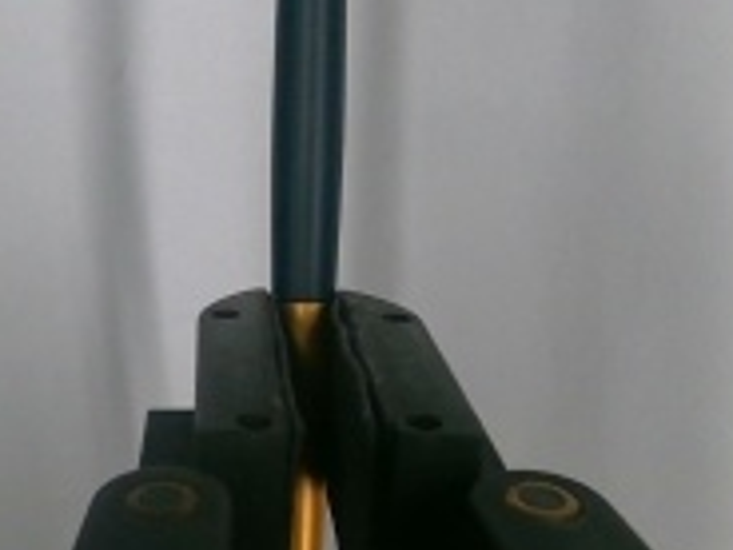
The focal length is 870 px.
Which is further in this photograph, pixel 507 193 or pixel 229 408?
pixel 507 193

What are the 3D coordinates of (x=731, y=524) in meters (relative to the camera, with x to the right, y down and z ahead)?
(0.071, 0.049, 0.179)

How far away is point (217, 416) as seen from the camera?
0.08 meters

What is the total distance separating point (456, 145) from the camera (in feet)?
0.53

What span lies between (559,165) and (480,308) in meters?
0.03

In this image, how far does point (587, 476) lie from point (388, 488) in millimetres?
105

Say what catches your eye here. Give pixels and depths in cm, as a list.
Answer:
- brush [312, 105]: 9.9 cm

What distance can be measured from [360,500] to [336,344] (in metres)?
0.02

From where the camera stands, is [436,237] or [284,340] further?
[436,237]

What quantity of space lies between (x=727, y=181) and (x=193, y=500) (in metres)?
0.14

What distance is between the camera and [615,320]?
0.17 m

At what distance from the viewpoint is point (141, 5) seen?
0.15 metres

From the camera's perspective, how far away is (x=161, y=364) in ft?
0.50

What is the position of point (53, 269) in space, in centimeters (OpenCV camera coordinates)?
(-5.6, -0.1, 14.8)

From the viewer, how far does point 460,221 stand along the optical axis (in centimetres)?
16.2

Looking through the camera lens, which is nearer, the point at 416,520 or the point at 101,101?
the point at 416,520

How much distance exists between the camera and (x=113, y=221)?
0.491 ft

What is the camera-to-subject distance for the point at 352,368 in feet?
0.29
